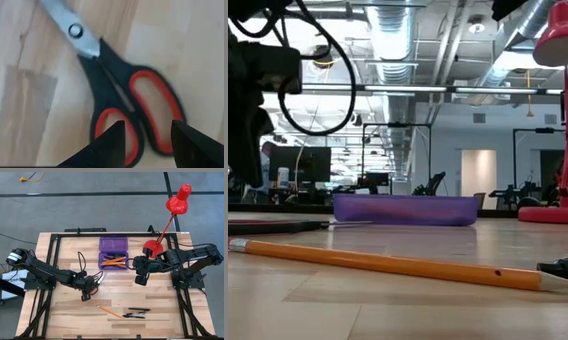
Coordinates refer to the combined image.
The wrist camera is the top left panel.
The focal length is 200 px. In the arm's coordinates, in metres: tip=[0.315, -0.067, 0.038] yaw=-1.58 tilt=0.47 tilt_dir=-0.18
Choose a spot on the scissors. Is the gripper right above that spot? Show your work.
Scissors: at (131, 115)
Spot straight below the gripper: (141, 126)
Offset right in the image ≈ -0.007 m
Offset up in the image ≈ 0.008 m
Image right, in the arm's axes = (cos(yaw), sin(yaw)) = (cos(-1.58), sin(-1.58)) = (-0.009, -1.000)
Image up, in the arm's axes = (-sin(yaw), cos(yaw)) = (1.000, -0.009)
Move = offset right × image right + offset up × image up = -0.007 × (-0.009, -1.000) + 0.008 × (1.000, -0.009) = (0.008, 0.007) m
Target = tip + move = (0.315, -0.067) + (0.008, 0.007) = (0.323, -0.060) m
Length of the move = √(0.008² + 0.007²) = 0.011 m
Lined up (within 0.02 m)? 0.011 < 0.02, so yes
